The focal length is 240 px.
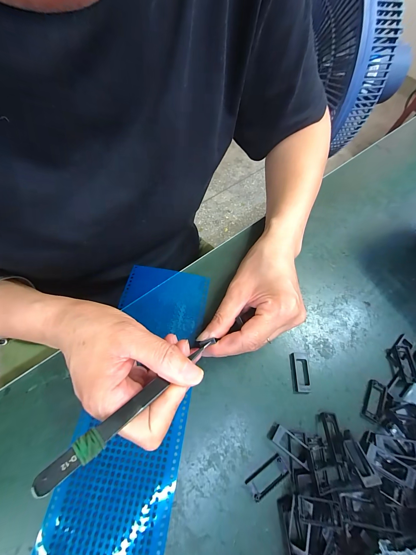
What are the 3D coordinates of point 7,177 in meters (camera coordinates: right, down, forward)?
(-0.133, -0.066, 0.158)

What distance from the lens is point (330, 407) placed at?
223mm

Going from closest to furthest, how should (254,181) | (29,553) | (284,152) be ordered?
1. (29,553)
2. (284,152)
3. (254,181)

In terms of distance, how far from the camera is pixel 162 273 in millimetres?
268

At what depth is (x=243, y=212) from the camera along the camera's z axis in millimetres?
1312

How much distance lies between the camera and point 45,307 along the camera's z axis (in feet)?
0.617

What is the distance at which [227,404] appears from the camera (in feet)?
0.714

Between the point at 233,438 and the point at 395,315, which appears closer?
the point at 233,438

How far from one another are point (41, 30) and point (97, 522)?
307 millimetres

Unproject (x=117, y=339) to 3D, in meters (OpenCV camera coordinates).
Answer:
(-0.063, 0.043, 0.164)

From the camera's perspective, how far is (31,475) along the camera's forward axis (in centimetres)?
18.1

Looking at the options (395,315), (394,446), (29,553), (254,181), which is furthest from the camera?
(254,181)

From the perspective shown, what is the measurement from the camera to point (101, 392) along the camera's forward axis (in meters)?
0.148

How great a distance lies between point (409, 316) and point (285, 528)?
25.0cm

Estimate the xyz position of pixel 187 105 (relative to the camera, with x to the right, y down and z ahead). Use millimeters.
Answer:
(-18, -146, 202)

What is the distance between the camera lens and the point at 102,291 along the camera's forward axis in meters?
0.327

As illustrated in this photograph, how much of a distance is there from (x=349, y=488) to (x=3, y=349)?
496 millimetres

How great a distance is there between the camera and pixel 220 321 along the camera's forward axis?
21.2 cm

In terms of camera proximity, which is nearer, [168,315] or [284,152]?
[168,315]

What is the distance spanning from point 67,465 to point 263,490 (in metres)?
0.156

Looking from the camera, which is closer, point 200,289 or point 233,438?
point 233,438

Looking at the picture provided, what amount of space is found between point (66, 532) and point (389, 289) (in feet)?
1.267
